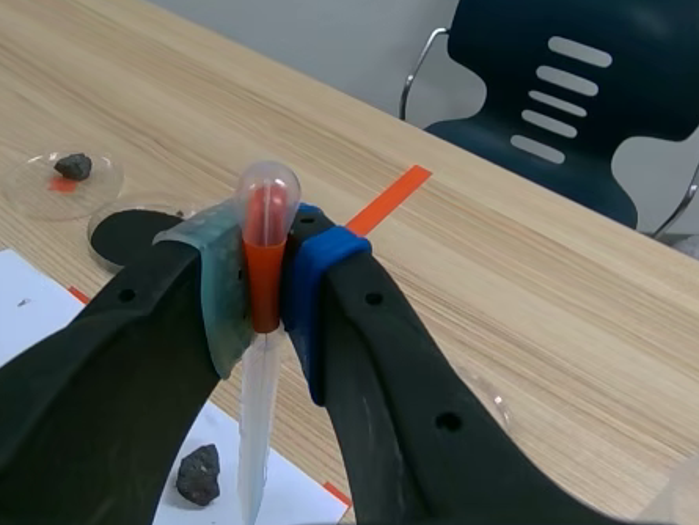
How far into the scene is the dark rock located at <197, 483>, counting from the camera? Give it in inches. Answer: It's about 12.6 in away.
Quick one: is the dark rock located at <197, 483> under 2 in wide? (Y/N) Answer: Y
